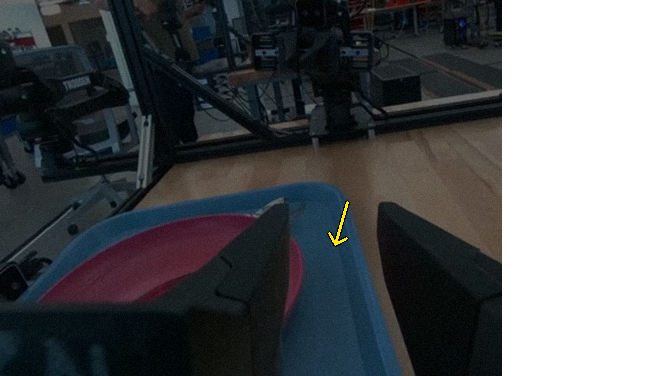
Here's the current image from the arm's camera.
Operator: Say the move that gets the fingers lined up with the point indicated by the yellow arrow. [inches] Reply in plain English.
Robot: The offset is 1.2 in to the right and 7.3 in down.
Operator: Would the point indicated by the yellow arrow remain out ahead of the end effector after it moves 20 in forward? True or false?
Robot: false
